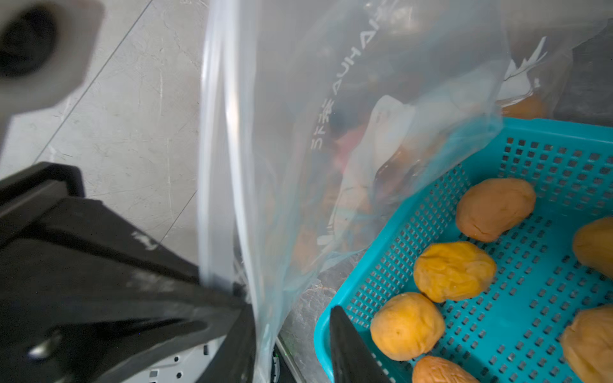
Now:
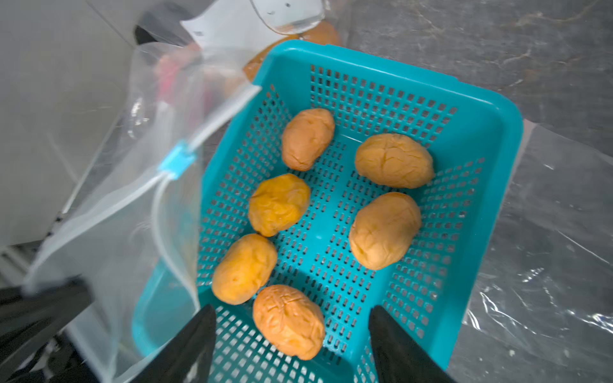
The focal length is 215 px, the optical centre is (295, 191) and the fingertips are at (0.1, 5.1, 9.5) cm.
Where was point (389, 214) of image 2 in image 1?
out of view
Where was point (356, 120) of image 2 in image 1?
[575, 195]
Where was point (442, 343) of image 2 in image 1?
out of view
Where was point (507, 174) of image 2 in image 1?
out of view
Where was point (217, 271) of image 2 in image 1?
[379, 317]
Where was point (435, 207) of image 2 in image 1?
out of view
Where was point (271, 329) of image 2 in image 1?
out of view
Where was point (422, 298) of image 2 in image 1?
out of view
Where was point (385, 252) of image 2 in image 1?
out of view
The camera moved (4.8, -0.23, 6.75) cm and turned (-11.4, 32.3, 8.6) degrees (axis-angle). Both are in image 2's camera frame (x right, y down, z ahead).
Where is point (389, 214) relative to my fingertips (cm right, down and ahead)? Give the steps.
Match in image 1: out of view, so can't triangulate
Estimated depth ≈ 24.1 cm
Right of the camera ≈ 10.5 cm
Down from the camera ≈ 2.4 cm
From the fingertips = (right, down, depth) − fingertips = (10.5, 2.4, 24.1) − (0.1, 5.1, 9.5) = (10.4, -2.7, 14.6) cm
Would closing now pinch that exact spot? no
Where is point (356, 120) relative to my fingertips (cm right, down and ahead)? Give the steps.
Match in image 1: (575, 195)
Lens distortion: small
With the camera's turn undone = (575, 195) rotated by (11.4, -32.3, -8.6) degrees = (373, 136)
Parallax in x = 373 − 356 = 17 px
Pixels from centre = 373 − 295 = 78 px
Depth = (focal length × move right − pixels from centre × move ahead) / parallax = (215 × 4.8 − 78 × 6.75) / 17 = (1032 − 526.5) / 17 = 505.5 / 17 = 29.7 cm
Right of the camera ≈ 8.4 cm
Down from the camera ≈ -9.2 cm
From the fingertips = (right, down, depth) − fingertips = (8.4, -9.2, 29.7) − (0.1, 5.1, 9.5) = (8.3, -14.3, 20.2) cm
Would closing now pinch that exact spot? no
